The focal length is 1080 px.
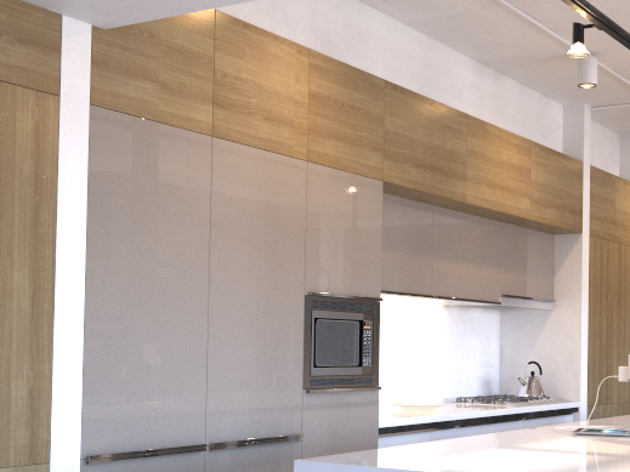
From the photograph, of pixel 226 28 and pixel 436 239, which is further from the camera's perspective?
pixel 436 239

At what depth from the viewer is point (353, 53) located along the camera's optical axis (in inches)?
205

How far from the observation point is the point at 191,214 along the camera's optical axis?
3.99 m

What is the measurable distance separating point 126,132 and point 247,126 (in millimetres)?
647

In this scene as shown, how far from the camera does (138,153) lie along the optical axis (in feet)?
12.4

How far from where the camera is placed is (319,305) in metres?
4.64

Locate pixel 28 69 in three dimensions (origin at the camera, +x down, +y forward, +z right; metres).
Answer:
(-0.51, 3.43, -0.87)

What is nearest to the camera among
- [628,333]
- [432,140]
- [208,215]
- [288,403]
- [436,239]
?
[208,215]

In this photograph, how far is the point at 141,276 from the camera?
3.77m

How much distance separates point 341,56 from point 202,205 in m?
1.40

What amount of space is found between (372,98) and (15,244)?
215 cm

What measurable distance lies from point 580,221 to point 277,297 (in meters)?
3.33

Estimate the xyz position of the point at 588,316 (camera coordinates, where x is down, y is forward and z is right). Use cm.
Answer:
(54, 714, 184)

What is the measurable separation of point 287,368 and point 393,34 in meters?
1.97

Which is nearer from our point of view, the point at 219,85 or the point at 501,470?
the point at 501,470

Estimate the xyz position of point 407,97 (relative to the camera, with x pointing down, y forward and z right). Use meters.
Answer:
(-0.67, 5.29, 0.45)

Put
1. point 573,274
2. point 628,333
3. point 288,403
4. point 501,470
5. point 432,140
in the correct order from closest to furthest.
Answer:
1. point 501,470
2. point 288,403
3. point 432,140
4. point 573,274
5. point 628,333

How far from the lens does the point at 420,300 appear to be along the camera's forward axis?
604 cm

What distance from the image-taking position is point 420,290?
572 centimetres

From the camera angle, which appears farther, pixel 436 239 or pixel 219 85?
pixel 436 239

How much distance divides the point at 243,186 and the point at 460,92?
2216 mm

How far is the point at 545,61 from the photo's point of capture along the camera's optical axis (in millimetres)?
6183

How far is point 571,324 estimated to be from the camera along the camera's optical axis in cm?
708
